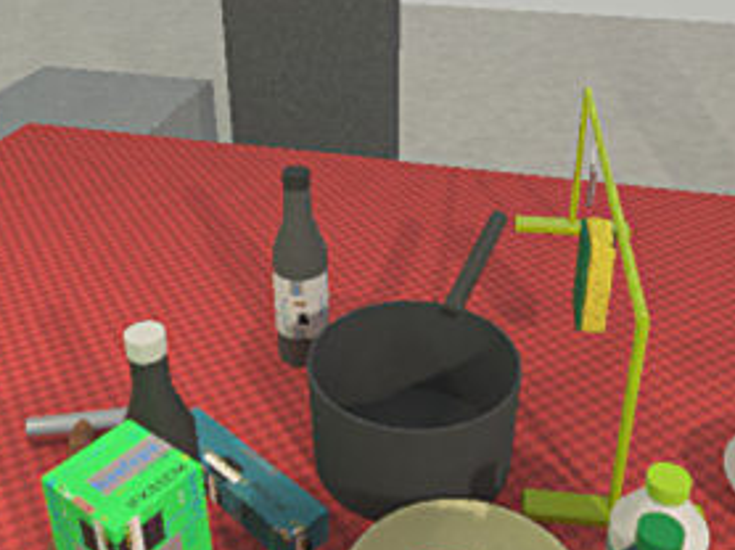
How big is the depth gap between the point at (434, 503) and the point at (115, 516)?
That's about 22.7 cm.

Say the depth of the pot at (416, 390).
About 97.8 cm.

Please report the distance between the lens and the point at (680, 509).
It's about 65.2 cm away.

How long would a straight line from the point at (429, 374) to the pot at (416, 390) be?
approx 2.5 cm

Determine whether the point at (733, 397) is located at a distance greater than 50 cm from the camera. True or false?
true

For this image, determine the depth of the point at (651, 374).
That's 100.6 cm.

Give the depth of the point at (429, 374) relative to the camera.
About 96.7 cm from the camera.

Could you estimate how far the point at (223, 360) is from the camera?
103.0 cm or so.

